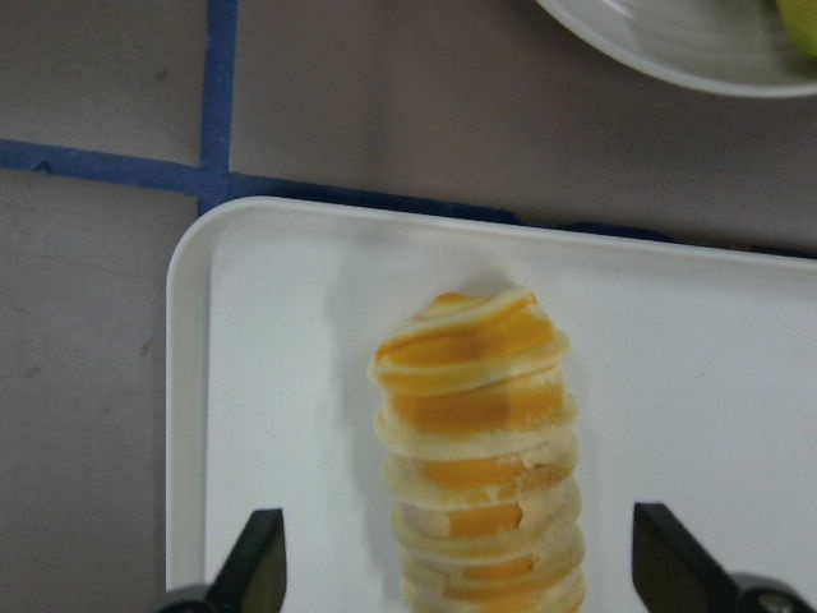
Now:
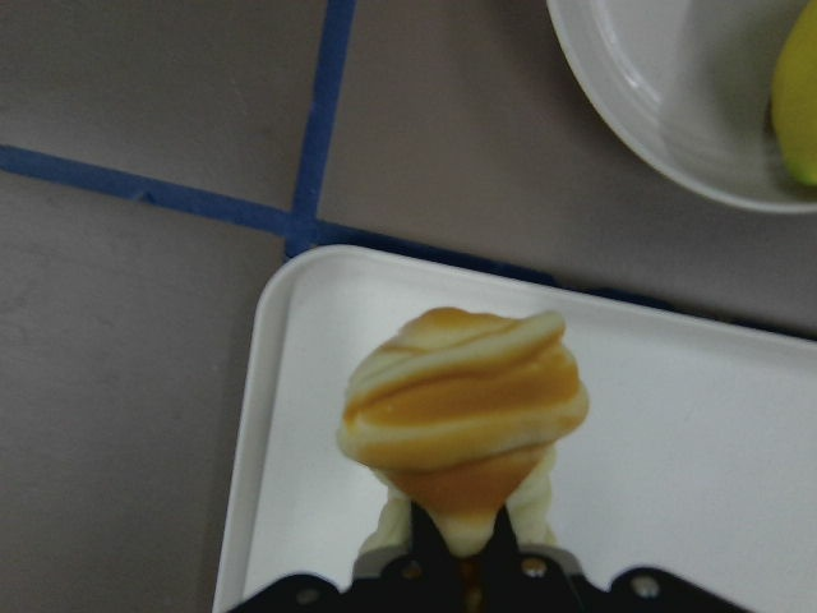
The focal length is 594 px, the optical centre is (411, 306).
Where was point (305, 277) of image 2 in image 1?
[224, 241]
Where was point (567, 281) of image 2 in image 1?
[534, 219]
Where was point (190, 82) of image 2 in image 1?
[71, 29]
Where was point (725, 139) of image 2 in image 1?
[711, 18]
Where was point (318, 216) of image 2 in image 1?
[231, 169]
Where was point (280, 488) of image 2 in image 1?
[231, 487]
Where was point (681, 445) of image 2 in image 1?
[699, 409]
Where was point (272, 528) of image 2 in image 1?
[229, 532]
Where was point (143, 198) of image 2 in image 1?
[40, 168]
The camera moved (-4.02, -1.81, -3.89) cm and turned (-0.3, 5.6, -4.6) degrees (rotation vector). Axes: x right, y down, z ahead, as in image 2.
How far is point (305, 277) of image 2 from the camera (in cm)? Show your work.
Match in image 1: (224, 241)
Lens distortion: small
Without the rotation = (224, 241) rotated by (0.3, -5.6, 4.6) degrees = (164, 218)
Shift in x = 164 − 305 = -141 px
Pixels from centre = 164 − 411 = -247 px
Depth = (focal length × move right − pixels from centre × move ahead) / shift = (594 × (-4.02) − (-247) × (-3.89)) / (-141) = (-2387.88 − 960.83) / (-141) = -3348.71 / (-141) = 23.7 cm
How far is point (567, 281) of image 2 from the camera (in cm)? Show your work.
Match in image 1: (534, 219)
Lens distortion: small
Without the rotation = (534, 219) rotated by (0.3, -5.6, 4.6) degrees = (481, 225)
Shift in x = 481 − 567 = -86 px
Pixels from centre = 481 − 411 = 70 px
Depth = (focal length × move right − pixels from centre × move ahead) / shift = (594 × (-4.02) − 70 × (-3.89)) / (-86) = (-2387.88 − (-272.3)) / (-86) = -2115.58 / (-86) = 24.6 cm
